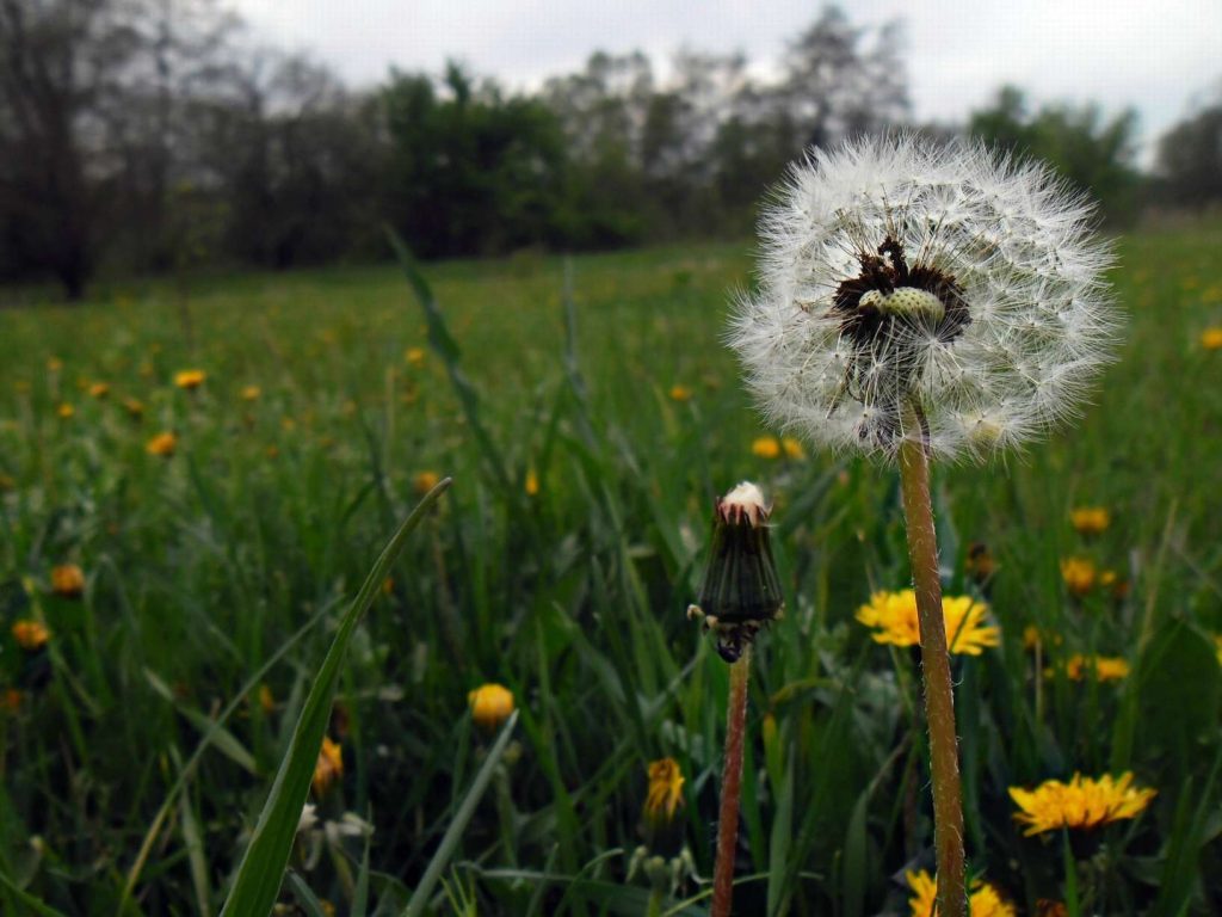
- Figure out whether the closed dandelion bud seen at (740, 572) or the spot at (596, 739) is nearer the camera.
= closed dandelion bud seen at (740, 572)
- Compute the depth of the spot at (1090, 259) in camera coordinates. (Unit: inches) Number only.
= 7.9
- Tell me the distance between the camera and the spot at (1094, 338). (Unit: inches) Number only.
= 7.7
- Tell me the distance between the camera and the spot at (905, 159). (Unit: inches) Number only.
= 7.9
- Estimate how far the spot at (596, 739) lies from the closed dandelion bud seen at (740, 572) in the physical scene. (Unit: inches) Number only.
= 3.8
